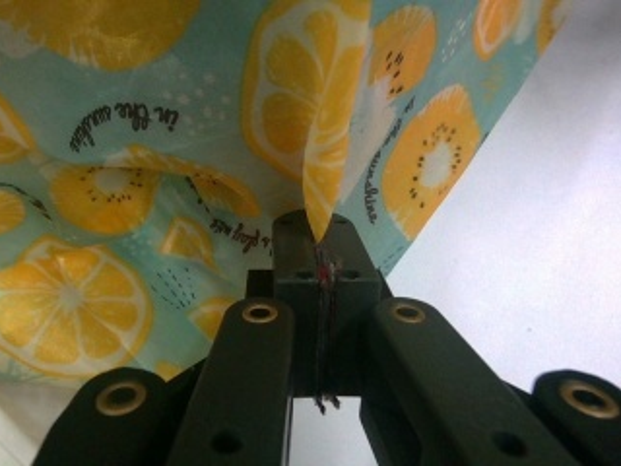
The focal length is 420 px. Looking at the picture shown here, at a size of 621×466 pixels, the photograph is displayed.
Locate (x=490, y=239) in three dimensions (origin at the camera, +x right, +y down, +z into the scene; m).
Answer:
(0.066, 0.003, 0.162)

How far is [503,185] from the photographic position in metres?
0.175

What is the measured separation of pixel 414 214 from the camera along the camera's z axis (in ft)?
0.435

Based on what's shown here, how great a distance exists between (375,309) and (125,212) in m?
0.098

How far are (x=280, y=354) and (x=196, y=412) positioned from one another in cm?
1.5

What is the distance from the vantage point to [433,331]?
68mm

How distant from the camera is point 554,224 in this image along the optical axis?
166 mm

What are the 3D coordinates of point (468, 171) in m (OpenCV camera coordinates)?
(0.063, -0.025, 0.177)

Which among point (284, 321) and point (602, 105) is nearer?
point (284, 321)

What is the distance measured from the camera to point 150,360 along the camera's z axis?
0.390 feet

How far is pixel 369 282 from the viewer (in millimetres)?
77

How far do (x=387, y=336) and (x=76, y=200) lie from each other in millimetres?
115

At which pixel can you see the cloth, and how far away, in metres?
(101, 301), 0.122 metres

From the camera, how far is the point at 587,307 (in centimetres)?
15.0

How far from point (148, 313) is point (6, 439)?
58 millimetres

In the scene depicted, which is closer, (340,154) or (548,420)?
(548,420)

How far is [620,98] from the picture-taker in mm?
200

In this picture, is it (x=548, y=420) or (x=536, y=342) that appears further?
(x=536, y=342)
